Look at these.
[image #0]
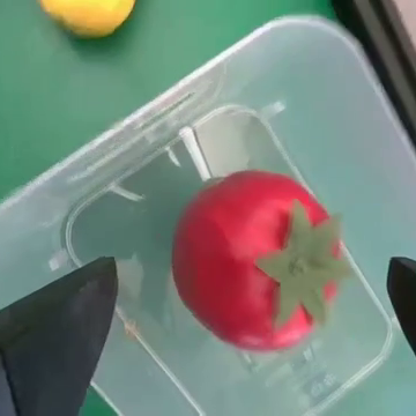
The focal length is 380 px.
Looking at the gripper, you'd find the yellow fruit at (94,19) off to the left in this shot.
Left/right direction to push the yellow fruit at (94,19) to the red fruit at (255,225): right.
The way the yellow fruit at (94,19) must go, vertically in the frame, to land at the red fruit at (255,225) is down.
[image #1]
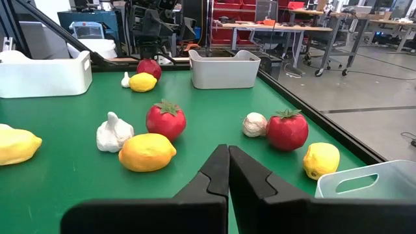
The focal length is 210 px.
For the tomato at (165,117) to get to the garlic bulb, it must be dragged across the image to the right.
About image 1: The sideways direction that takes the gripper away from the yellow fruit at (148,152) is right.
